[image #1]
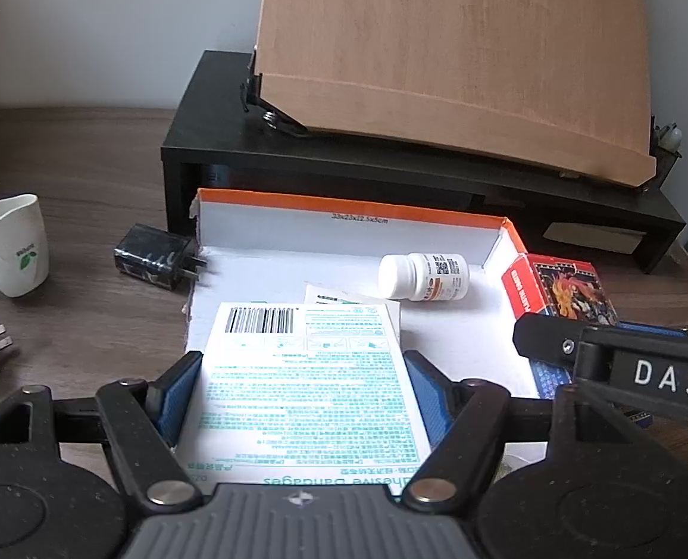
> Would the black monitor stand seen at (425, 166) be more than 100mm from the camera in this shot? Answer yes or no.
yes
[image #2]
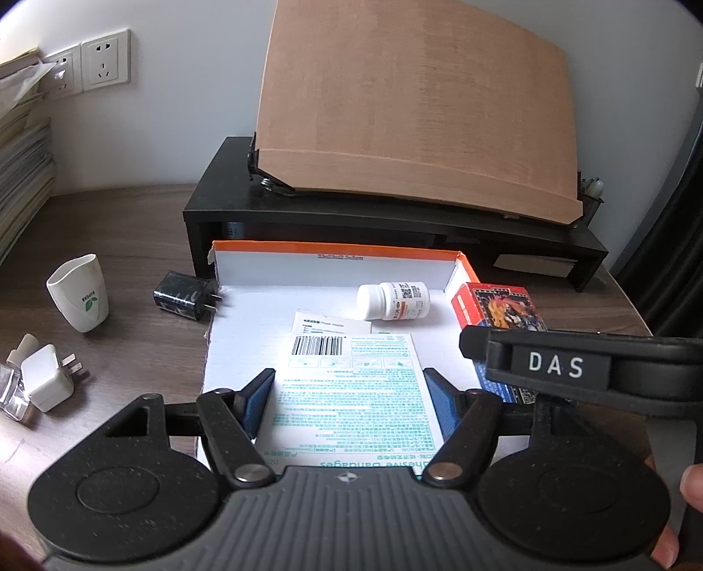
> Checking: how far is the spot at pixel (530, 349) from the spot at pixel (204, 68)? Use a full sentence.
The distance separating the spot at pixel (530, 349) and the spot at pixel (204, 68) is roughly 448mm.
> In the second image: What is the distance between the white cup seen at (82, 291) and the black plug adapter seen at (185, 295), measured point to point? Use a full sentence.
From the white cup seen at (82, 291) to the black plug adapter seen at (185, 295) it is 92mm.
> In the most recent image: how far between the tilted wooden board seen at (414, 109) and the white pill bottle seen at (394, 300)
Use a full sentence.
The straight-line distance between the tilted wooden board seen at (414, 109) and the white pill bottle seen at (394, 300) is 187mm.
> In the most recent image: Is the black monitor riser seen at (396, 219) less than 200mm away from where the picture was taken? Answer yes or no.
no
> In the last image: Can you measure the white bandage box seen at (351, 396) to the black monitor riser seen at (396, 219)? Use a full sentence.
The actual distance between the white bandage box seen at (351, 396) and the black monitor riser seen at (396, 219) is close to 178mm.
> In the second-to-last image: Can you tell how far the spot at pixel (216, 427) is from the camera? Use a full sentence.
From the lens, the spot at pixel (216, 427) is about 111mm away.
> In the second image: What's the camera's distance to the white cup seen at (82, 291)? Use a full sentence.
The white cup seen at (82, 291) lies at roughly 196mm from the camera.
